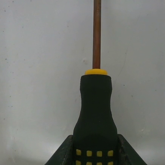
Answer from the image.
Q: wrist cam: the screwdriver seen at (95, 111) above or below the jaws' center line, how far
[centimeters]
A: 2.7 cm up.
